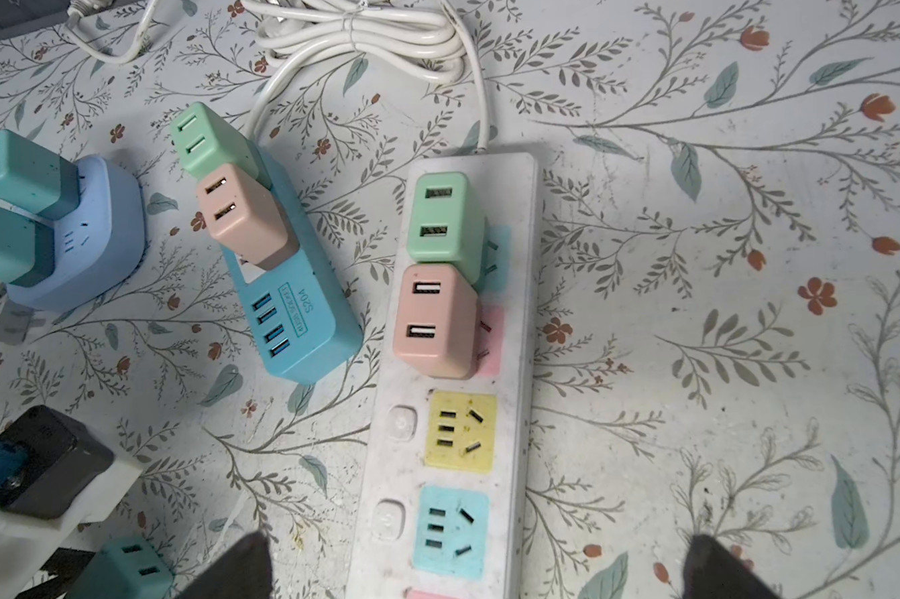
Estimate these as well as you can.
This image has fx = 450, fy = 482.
1. In which direction, rightward or leftward from the camera, would a sideways sweep of the white power strip bring it into contact with the blue USB block at pixel 298,320?
Leftward
2. With pixel x growing to the right, is the x of the white power strip minus the x of the blue USB block at pixel 298,320 positive or negative?
Positive
